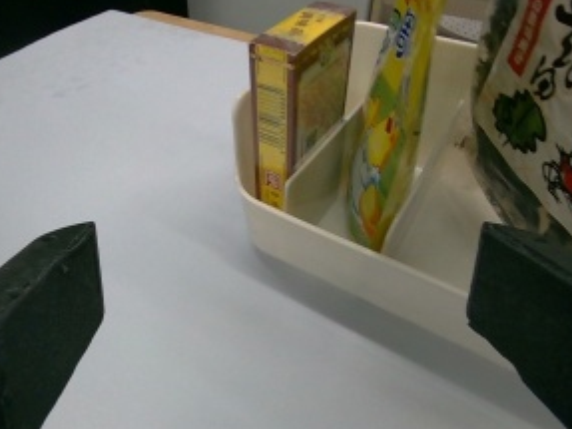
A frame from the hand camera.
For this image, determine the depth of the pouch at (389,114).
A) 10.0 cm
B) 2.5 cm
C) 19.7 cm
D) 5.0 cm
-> C) 19.7 cm
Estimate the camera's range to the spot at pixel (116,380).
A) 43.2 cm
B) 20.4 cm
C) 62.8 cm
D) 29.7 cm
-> B) 20.4 cm
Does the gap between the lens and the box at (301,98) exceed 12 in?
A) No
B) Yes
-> A) No
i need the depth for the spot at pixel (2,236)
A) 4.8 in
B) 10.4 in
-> B) 10.4 in
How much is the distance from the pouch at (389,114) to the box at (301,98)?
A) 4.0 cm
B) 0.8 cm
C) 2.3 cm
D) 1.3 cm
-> A) 4.0 cm
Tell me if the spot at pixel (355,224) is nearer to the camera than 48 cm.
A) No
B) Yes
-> B) Yes
